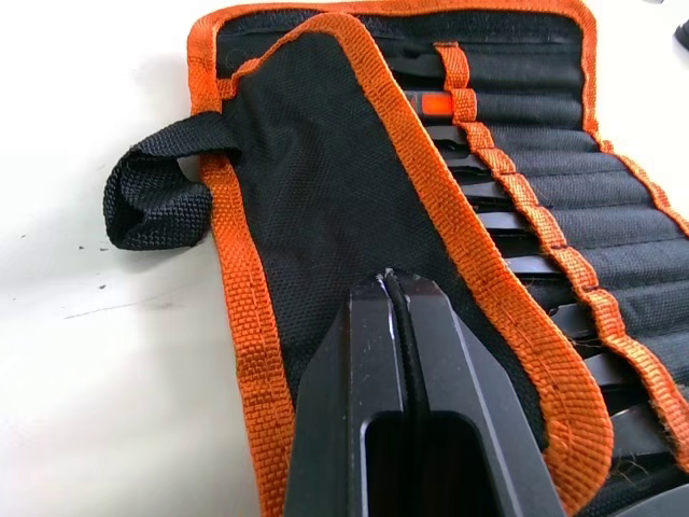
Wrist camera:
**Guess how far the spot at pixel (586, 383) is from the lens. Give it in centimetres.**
8.3 cm

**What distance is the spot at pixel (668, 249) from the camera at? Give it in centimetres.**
14.0 cm

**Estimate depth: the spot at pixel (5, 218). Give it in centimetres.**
10.2 cm

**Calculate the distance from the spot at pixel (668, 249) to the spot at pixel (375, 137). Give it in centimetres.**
10.6 cm

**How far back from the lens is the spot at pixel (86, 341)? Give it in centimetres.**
9.3 cm

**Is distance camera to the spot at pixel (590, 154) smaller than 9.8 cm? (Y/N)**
N

